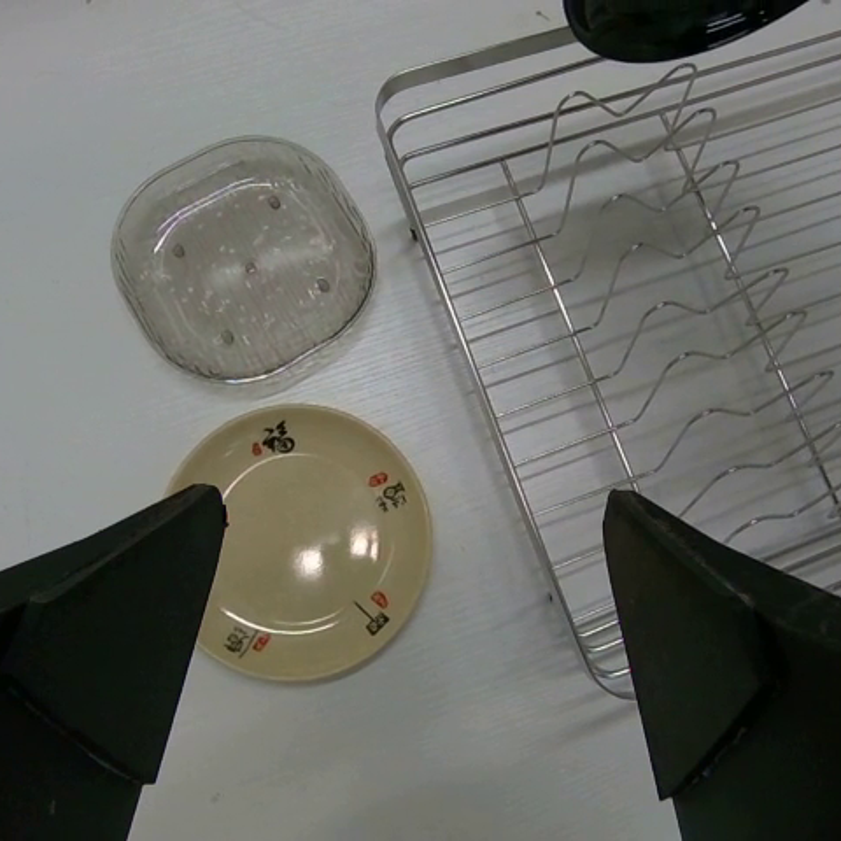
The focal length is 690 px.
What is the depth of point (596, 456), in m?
0.414
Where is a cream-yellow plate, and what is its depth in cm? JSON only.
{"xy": [302, 538], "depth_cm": 39.1}
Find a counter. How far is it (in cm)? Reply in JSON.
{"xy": [27, 104], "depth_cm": 42.6}
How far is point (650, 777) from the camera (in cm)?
38.7
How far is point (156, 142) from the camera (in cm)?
42.8
